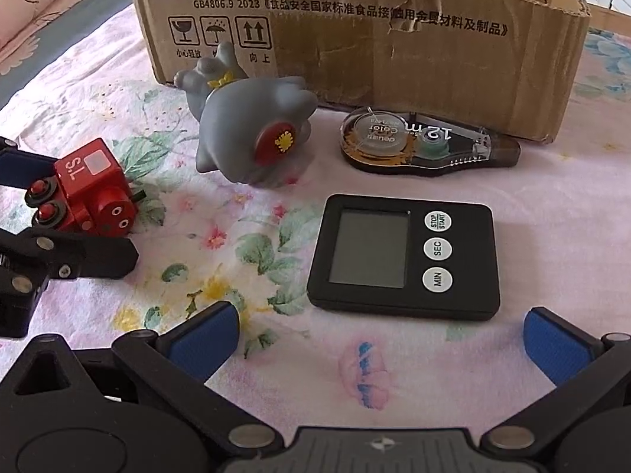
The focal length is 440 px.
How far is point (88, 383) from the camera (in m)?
0.06
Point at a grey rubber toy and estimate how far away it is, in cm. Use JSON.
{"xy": [253, 132], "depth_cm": 17.3}
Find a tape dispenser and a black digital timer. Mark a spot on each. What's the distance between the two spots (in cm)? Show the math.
Tape dispenser: at (428, 148), depth ~ 20.3 cm
Black digital timer: at (405, 257), depth ~ 16.3 cm
Gap in the image plane ~ 4.8 cm
Depth gap = 20.3 - 16.3 = 4.0 cm
Straight-line distance = sqrt(gap in the image plane**2 + depth gap**2) = sqrt(4.8**2 + 4.0**2) = 6.2 cm
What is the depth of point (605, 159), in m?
0.21
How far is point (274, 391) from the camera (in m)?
0.13
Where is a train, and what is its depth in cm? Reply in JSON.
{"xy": [85, 196], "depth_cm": 15.8}
